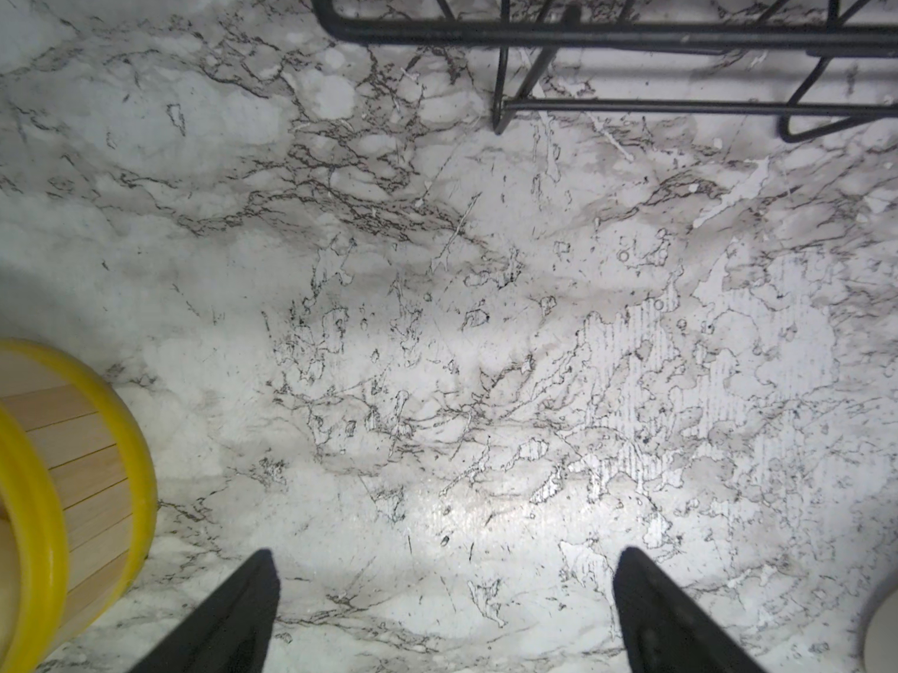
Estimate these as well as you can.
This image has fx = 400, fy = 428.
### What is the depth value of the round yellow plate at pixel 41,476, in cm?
17.0

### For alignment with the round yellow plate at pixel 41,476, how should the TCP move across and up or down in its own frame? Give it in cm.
left 17.0, down 3.5

